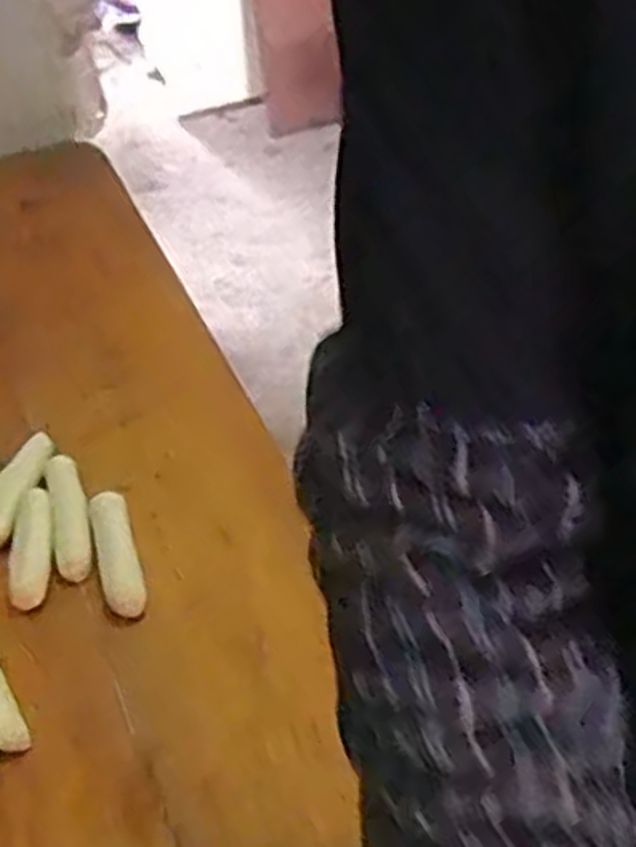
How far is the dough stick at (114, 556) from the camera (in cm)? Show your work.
Endpoints: (101, 492), (133, 622)
Actual span ≈ 9.8 cm
Span in pixels = sqrt((133 - 101)^2 + (622 - 492)^2) = 134 px
Focal length ≈ 970 px
Depth = focal length * actual span / span in pixels = 970 * 9.8 / 134 = 70.9 cm
